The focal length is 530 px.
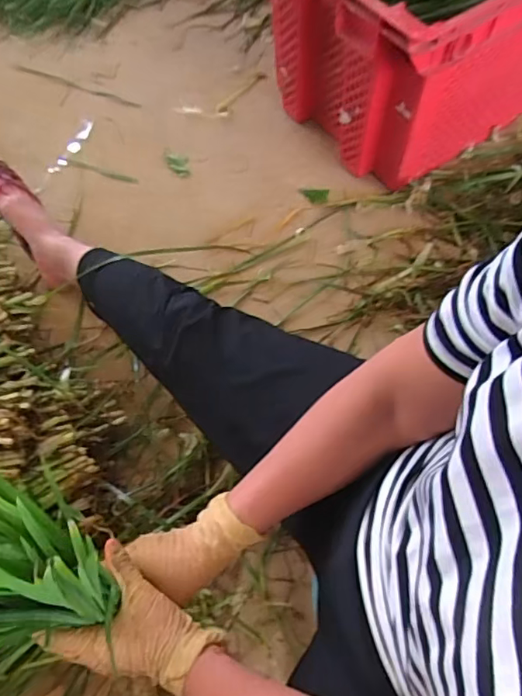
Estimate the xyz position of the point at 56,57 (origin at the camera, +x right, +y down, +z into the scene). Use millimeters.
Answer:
(-438, -602, 1178)

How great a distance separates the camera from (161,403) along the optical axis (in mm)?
796

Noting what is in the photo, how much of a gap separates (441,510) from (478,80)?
32.51 inches

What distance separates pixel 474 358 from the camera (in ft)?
1.066

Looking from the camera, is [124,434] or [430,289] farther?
[430,289]

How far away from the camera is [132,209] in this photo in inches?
39.10

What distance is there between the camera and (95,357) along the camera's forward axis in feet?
2.731

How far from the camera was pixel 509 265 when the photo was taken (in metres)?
0.293

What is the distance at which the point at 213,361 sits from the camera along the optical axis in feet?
1.989

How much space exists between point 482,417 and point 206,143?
3.060 ft

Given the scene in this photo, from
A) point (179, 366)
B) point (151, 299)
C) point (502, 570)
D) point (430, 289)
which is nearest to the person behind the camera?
point (502, 570)

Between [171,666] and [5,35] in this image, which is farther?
[5,35]

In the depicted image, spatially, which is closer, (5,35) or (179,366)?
(179,366)

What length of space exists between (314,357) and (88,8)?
1088 mm

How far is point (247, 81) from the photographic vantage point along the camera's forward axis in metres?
1.143

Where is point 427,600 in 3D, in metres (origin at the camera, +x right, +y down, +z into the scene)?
(0.085, 0.133, 0.264)

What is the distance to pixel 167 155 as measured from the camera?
1.044 m

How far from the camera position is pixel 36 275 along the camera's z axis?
2.983ft

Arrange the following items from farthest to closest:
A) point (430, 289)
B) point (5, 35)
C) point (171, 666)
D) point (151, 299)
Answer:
point (5, 35)
point (430, 289)
point (151, 299)
point (171, 666)

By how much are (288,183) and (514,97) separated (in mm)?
422

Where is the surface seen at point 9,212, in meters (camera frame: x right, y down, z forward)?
(-0.406, -0.208, 0.865)

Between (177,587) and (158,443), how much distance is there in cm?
35.8

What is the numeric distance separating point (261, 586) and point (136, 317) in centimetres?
39.7
